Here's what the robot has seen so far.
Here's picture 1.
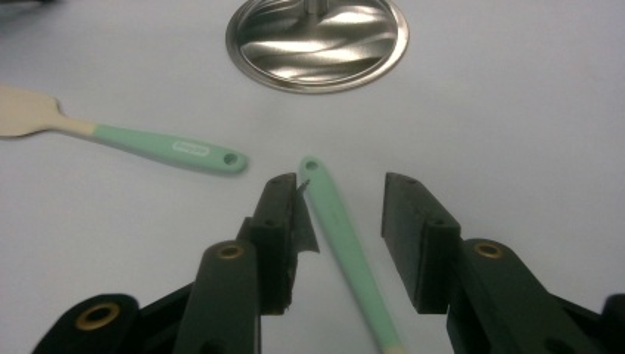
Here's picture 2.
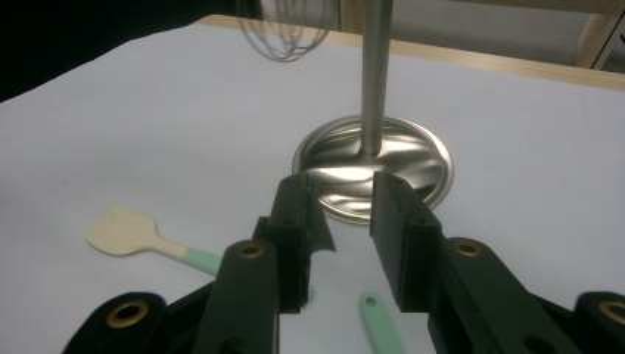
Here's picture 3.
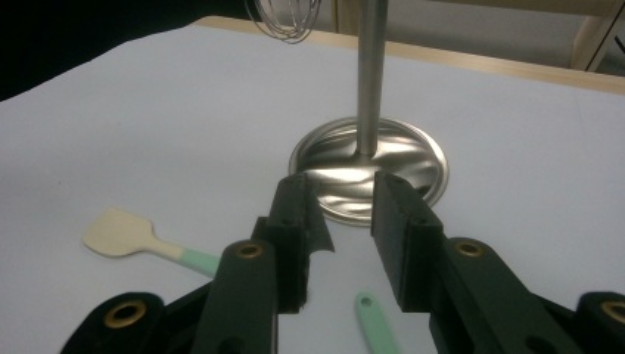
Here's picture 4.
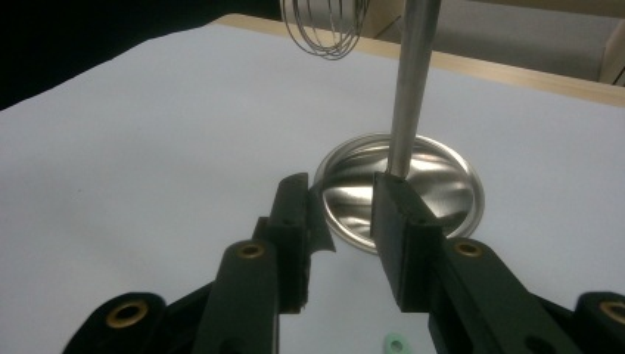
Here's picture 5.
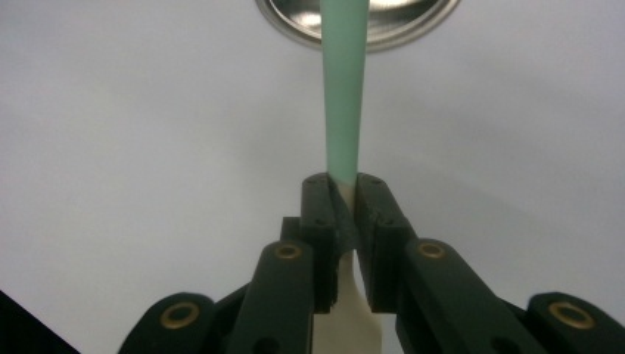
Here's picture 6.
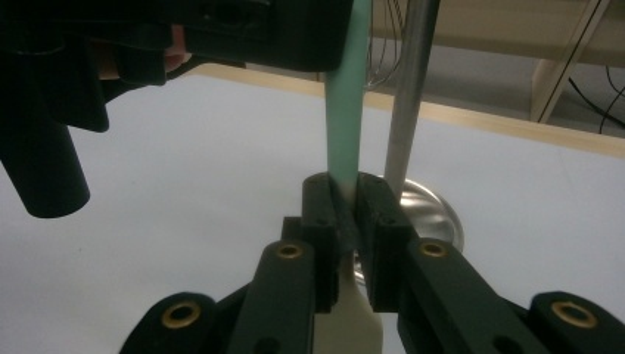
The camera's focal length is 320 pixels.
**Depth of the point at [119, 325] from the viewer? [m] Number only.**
0.26

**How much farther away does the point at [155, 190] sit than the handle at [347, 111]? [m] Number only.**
0.30

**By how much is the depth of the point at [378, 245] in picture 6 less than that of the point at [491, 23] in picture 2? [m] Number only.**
1.87

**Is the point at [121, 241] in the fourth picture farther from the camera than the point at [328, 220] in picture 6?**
Yes.

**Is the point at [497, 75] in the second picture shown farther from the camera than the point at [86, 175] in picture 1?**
Yes.

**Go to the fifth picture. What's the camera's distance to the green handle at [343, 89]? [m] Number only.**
0.08

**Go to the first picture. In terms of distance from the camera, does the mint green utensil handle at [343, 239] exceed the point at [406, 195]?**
Yes.

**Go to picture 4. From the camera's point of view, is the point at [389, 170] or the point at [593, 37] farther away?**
point at [593, 37]

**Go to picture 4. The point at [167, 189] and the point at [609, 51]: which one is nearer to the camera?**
point at [167, 189]

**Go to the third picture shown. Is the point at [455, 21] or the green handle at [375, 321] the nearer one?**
green handle at [375, 321]

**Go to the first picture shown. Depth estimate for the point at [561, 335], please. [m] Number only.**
0.05

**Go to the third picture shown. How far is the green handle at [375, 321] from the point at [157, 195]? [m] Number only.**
0.23

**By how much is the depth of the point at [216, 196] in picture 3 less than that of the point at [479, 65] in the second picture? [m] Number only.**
0.14

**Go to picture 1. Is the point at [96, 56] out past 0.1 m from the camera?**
Yes.

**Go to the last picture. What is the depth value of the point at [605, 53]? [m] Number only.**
1.25

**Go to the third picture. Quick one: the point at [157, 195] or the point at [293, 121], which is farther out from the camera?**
point at [293, 121]

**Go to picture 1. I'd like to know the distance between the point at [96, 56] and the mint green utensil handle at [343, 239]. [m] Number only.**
0.25

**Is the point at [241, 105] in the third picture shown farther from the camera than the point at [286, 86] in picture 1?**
Yes.

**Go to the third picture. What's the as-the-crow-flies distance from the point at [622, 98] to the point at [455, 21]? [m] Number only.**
2.02

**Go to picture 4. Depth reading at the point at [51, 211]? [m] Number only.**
0.31

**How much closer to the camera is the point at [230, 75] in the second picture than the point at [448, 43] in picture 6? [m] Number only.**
1.08

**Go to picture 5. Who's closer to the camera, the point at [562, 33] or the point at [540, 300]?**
point at [540, 300]

